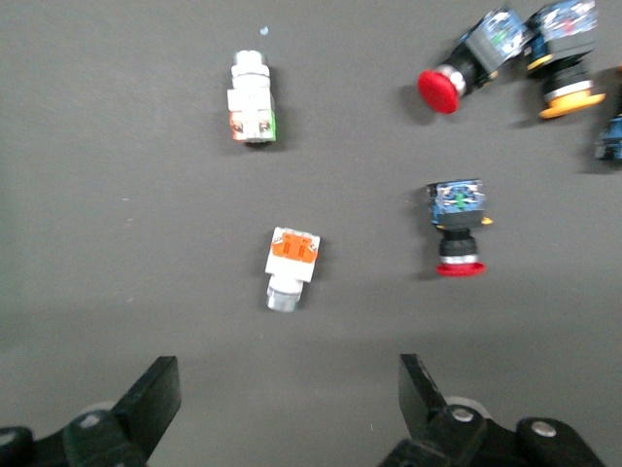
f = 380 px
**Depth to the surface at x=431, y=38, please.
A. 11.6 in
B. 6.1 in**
A

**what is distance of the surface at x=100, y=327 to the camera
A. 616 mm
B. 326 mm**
B

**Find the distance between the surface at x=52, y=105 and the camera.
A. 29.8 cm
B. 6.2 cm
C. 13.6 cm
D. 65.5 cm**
A

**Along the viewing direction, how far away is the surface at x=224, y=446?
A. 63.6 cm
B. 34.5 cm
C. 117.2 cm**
B

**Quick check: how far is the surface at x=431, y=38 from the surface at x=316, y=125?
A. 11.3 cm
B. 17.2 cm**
A

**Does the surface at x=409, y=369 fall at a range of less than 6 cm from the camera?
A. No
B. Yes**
A

